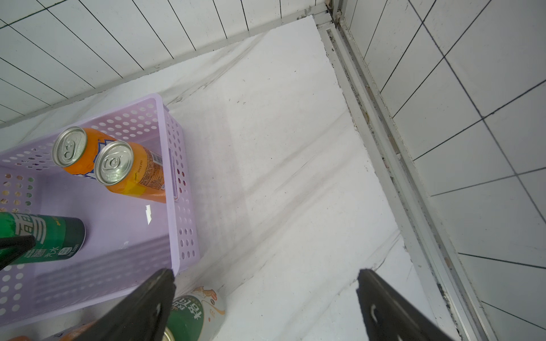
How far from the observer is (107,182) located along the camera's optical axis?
0.231 metres

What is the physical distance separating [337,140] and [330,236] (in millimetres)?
145

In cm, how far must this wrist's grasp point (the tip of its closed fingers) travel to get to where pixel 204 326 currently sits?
18.3

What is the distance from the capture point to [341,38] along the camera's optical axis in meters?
0.399

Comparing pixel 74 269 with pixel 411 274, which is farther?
pixel 74 269

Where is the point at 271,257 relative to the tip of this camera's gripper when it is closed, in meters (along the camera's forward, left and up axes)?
(0.190, -0.006, -0.071)

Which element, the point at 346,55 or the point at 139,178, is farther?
the point at 346,55

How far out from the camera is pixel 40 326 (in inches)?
12.37

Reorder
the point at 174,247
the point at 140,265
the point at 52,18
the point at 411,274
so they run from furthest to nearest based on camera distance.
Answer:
the point at 52,18
the point at 140,265
the point at 411,274
the point at 174,247

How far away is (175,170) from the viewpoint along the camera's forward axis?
0.289 meters

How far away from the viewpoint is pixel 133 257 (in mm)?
317

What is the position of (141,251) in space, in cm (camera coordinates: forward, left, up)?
(31.8, 20.8, -12.5)

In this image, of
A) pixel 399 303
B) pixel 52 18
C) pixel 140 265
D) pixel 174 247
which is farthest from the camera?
pixel 52 18

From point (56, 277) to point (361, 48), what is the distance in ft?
2.263

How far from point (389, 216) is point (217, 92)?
0.362 meters

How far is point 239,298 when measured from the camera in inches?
10.94

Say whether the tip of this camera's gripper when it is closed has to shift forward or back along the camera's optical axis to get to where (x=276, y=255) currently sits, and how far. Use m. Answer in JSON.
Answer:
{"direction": "forward", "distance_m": 0.190}

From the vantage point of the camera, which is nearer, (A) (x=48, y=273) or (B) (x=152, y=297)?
(B) (x=152, y=297)

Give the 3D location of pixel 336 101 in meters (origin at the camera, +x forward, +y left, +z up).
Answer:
(0.337, -0.124, 0.114)

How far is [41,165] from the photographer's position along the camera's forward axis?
36.3cm

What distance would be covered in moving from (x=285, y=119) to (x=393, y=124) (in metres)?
0.200

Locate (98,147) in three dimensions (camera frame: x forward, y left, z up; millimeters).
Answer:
(259, 228, 30)

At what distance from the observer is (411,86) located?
29.4cm

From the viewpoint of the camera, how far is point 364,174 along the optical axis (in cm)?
29.7

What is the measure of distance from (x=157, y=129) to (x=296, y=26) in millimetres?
339

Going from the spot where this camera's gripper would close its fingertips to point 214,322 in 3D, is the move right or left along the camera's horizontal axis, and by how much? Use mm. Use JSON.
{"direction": "left", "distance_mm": 66}

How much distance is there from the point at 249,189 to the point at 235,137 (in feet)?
0.309
